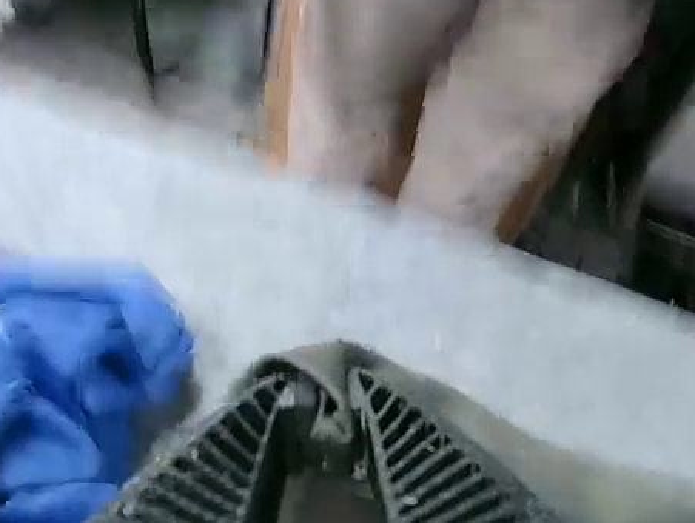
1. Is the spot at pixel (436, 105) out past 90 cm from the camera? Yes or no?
no
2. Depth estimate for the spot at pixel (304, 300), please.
It's 42.0 cm away.
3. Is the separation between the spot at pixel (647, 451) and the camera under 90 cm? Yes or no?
yes
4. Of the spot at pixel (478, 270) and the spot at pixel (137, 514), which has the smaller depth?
The closer one is the spot at pixel (137, 514).
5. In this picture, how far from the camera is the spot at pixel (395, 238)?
The spot at pixel (395, 238) sits about 46.7 cm away.
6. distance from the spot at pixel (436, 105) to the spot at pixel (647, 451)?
Roughly 40.0 cm.
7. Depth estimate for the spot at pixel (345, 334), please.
That's 40.5 cm.
